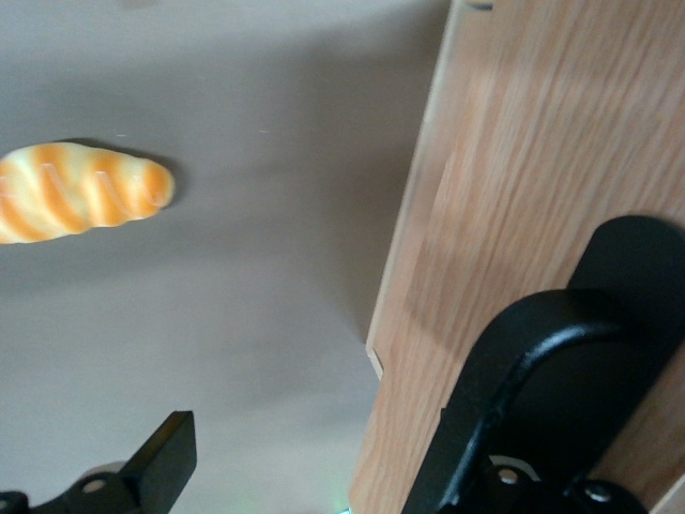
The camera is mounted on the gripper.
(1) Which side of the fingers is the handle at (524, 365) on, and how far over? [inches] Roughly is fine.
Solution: Right by 2 in
